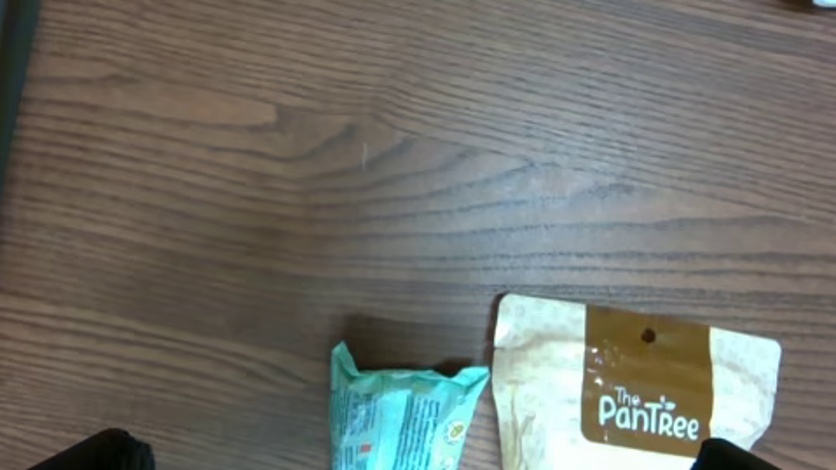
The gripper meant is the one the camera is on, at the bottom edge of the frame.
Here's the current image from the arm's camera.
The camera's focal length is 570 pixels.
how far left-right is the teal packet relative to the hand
Left: 0.7 centimetres.
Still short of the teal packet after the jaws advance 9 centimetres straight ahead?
Yes.
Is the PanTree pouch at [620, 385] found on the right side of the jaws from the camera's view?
Yes.
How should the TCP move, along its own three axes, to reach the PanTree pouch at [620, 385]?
Right: 10.0 centimetres; down: 10.1 centimetres; forward: 15.0 centimetres.
